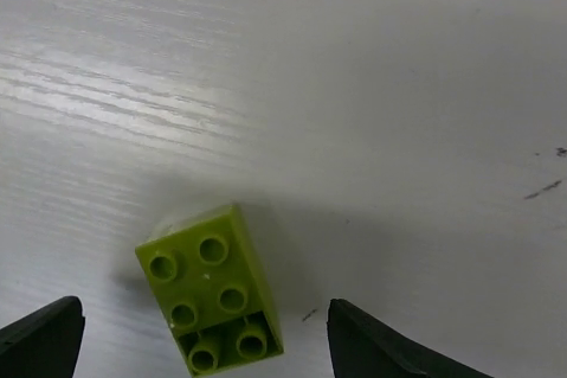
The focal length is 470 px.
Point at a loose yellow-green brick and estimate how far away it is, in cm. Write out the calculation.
Pixel: (208, 292)
Opposite edges: (186, 226), (239, 365)
Size in the image = √((239 − 186)² + (365 − 226)²) = 149 px
Actual size ≈ 4.7 cm
Depth = focal length × actual size ÷ size in the image = 470 × 4.7 ÷ 149 = 14.8 cm
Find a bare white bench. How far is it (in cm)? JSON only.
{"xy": [400, 110], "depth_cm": 13.7}
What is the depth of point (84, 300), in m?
0.169
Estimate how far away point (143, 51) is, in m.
0.142
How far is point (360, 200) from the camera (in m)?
0.146
